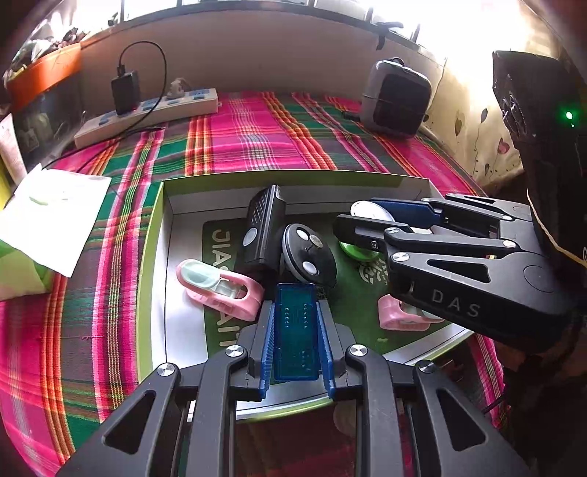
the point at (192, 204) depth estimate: 15.8 cm
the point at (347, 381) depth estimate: 6.7 cm
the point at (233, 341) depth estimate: 11.7 cm
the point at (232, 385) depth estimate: 6.5 cm
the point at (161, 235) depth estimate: 13.0 cm
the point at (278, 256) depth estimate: 12.8 cm
